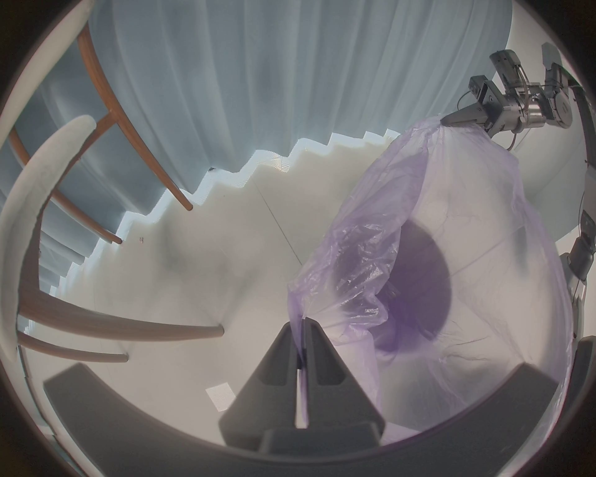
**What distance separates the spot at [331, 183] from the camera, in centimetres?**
about 61.0 centimetres

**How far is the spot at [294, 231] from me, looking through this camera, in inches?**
about 20.2 inches

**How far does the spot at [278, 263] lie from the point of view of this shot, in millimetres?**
about 467 millimetres

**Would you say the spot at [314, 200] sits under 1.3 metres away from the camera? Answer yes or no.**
yes

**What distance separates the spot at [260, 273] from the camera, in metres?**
about 0.452 metres

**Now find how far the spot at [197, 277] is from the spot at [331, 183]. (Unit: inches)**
about 22.8 inches

